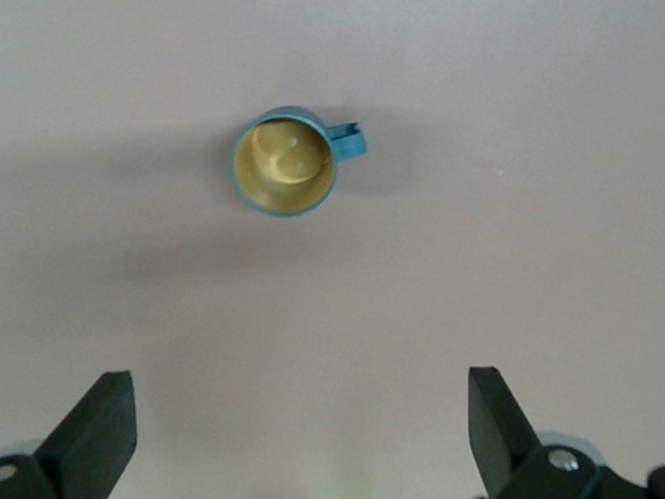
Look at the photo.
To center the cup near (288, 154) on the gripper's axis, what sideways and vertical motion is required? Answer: 3.3 cm to the left, then 3.4 cm up.
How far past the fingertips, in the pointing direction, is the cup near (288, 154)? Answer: Approximately 36.9 cm.
